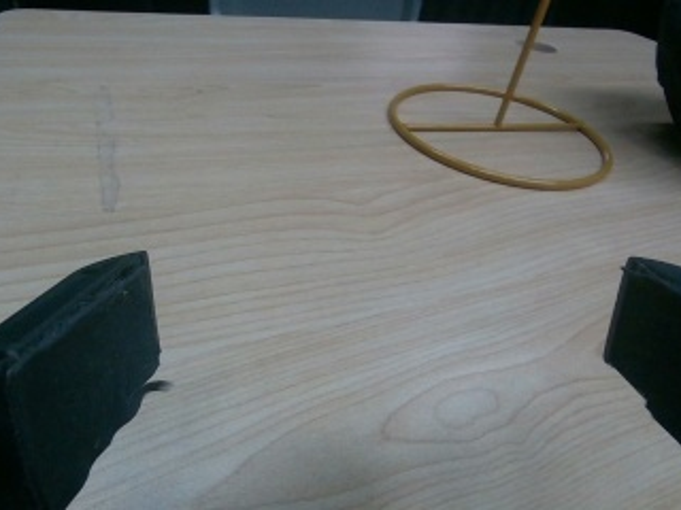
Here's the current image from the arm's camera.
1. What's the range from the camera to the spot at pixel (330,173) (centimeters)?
It's roughly 26.2 centimeters from the lens.
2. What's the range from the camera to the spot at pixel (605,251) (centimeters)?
It's roughly 23.7 centimeters from the lens.
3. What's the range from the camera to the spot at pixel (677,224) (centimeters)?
It's roughly 26.8 centimeters from the lens.
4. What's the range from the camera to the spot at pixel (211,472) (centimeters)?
It's roughly 12.8 centimeters from the lens.
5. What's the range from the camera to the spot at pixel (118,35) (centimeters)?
It's roughly 40.0 centimeters from the lens.
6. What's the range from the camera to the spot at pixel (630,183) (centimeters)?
It's roughly 30.0 centimeters from the lens.
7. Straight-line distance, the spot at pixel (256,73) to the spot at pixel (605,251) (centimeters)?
Looks like 28.3 centimeters.
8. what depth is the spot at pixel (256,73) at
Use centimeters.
It's roughly 37.0 centimeters from the lens.
